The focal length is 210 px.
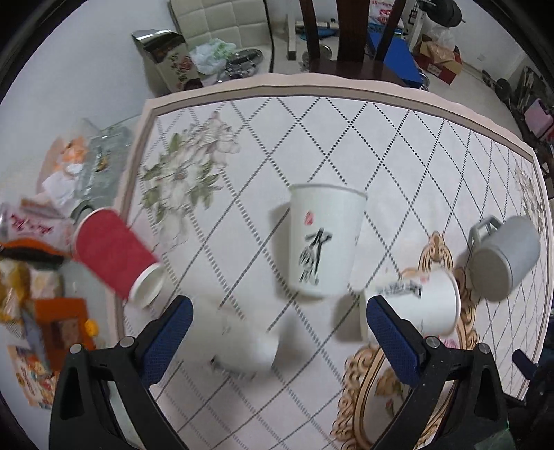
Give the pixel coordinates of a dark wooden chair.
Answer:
[346,35]

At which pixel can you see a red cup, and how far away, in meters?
(114, 256), 0.172 meters

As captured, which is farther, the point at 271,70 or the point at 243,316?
the point at 271,70

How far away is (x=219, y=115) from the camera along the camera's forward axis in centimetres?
25.5

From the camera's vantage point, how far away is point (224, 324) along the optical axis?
0.546 ft

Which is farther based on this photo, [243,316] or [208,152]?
[208,152]

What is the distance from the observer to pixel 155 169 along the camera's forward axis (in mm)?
254

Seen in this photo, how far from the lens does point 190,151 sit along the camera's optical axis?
25.0cm

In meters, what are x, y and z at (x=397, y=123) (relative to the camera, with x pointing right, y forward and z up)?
(0.161, 0.225, 0.150)

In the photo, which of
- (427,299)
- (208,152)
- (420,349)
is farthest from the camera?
(208,152)

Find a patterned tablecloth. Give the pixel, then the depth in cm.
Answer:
(242, 166), 23.7 cm

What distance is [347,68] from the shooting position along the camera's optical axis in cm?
63.7

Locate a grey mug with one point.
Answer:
(505,256)

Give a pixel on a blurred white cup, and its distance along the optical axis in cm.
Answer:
(239,339), 16.0 cm

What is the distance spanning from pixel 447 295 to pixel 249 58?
0.949 m

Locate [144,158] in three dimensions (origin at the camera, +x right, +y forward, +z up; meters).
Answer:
(-0.203, 0.261, 0.117)

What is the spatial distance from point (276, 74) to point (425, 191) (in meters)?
0.266

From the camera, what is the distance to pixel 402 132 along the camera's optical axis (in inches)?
8.77

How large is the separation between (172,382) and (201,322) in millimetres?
153

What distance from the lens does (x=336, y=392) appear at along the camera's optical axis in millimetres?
187

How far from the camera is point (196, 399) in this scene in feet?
0.659

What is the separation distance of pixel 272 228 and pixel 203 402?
24.2 cm
